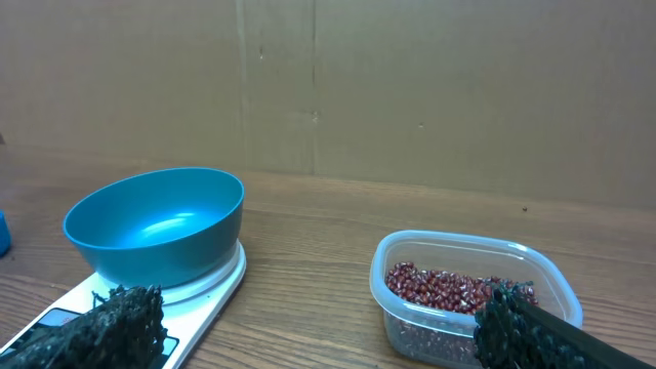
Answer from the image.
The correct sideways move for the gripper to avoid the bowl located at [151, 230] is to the right.
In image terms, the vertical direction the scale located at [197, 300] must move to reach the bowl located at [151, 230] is up.
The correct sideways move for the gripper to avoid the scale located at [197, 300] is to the right.
